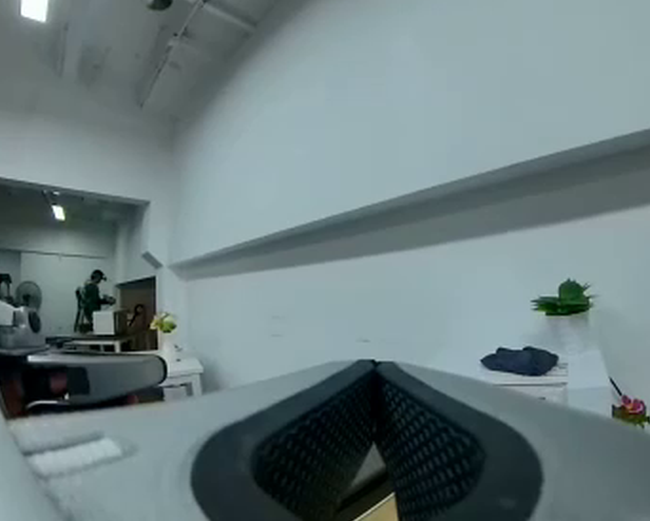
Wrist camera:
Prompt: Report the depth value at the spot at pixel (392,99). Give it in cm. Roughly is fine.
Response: 87 cm.

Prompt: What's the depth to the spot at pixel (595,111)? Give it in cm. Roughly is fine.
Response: 43 cm.

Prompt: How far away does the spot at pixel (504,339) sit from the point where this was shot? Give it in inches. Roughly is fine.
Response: 30 in.

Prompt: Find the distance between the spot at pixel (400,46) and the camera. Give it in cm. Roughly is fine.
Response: 85 cm.

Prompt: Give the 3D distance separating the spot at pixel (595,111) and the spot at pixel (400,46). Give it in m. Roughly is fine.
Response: 0.71 m.

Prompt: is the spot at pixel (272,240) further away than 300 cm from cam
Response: No.

